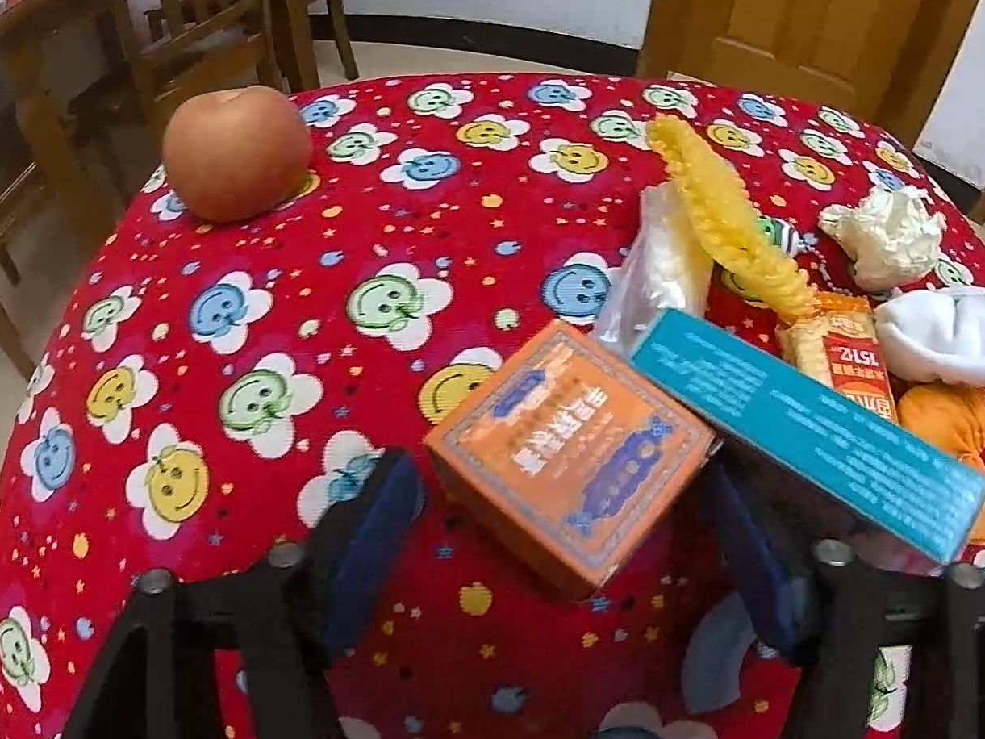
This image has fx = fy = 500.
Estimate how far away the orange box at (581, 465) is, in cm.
10.5
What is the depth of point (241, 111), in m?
0.17
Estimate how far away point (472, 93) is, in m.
0.28
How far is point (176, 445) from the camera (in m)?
0.13
